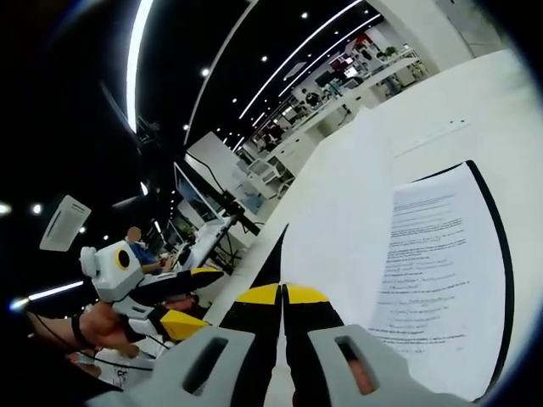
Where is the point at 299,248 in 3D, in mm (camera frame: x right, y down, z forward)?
(47, 88, 383)

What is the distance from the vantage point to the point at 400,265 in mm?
167

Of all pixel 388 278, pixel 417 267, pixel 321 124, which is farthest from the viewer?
pixel 321 124

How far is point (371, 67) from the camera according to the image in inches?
105.70

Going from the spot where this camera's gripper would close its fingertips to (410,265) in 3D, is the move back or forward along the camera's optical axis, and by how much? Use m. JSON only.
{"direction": "forward", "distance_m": 0.030}

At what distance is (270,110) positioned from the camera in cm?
530.3

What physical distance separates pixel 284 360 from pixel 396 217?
10.18 inches

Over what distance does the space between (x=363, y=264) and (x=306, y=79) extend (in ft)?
21.377

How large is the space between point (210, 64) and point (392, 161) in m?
3.267

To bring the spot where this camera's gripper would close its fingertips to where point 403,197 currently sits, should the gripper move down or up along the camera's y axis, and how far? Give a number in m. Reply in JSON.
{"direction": "up", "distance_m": 0.077}

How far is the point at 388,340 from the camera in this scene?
11.2cm

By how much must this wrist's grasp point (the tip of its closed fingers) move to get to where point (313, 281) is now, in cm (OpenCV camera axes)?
(5.3, 5.9, 14.5)

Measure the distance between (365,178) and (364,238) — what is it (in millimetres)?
190

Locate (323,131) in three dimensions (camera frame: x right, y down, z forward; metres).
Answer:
(0.787, -1.317, 2.846)

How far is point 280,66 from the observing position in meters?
3.925

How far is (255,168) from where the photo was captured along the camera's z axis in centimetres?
341.7

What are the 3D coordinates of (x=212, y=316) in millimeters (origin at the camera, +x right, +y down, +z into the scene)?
(-190, 316, 426)

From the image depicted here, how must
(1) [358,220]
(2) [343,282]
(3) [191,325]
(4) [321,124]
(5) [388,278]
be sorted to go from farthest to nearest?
(4) [321,124]
(1) [358,220]
(2) [343,282]
(5) [388,278]
(3) [191,325]

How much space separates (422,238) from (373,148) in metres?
0.367

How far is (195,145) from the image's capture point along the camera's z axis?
14.201ft

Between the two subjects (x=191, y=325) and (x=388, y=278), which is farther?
(x=388, y=278)

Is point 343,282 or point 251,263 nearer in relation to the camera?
point 343,282

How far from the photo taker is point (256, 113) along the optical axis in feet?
17.360

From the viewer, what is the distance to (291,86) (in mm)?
5037

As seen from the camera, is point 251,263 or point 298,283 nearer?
point 298,283

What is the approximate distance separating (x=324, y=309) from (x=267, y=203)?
12.621 feet

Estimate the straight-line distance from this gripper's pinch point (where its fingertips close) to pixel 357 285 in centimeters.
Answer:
12.7
